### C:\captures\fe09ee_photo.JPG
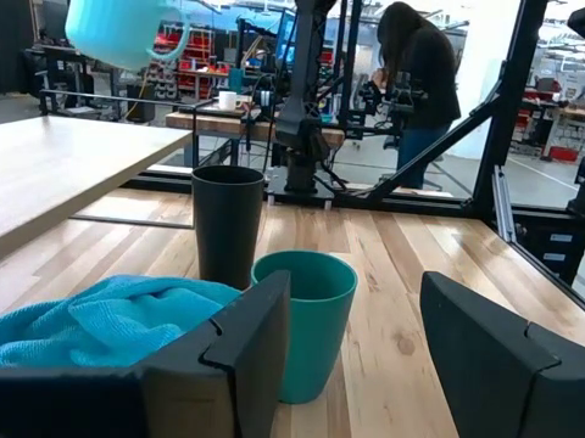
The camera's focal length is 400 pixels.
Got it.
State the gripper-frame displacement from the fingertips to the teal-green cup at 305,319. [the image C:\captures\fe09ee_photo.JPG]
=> In gripper coordinates, the offset from the fingertips to the teal-green cup at 305,319 is 2.5 cm left, 9.7 cm down and 13.2 cm forward.
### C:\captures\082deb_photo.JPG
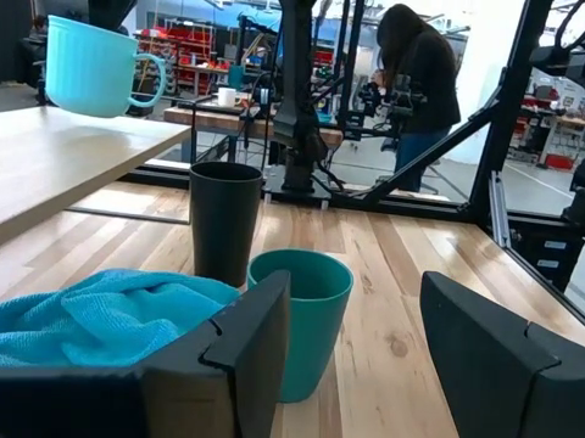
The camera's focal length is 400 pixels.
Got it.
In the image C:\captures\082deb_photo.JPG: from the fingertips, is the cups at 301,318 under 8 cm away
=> No
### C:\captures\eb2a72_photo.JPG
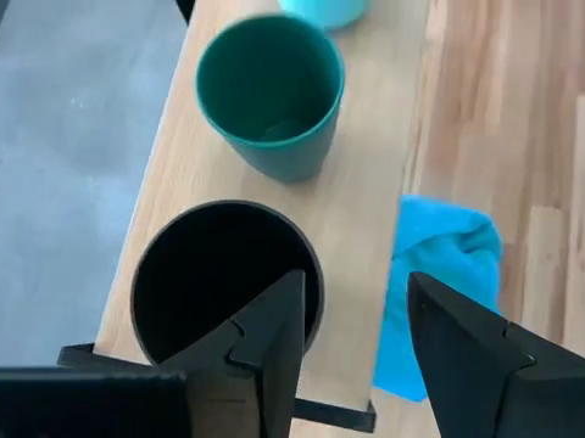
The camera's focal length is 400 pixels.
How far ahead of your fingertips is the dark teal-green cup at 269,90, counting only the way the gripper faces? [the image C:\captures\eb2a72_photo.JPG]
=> Ignoring sideways offset, the dark teal-green cup at 269,90 is ahead of the fingertips along the gripper's pointing direction by 19.0 cm.
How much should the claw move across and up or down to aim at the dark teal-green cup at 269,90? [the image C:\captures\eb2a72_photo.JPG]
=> For a straight-on approach to the dark teal-green cup at 269,90, shift the end effector 5.0 cm left and 4.8 cm up.
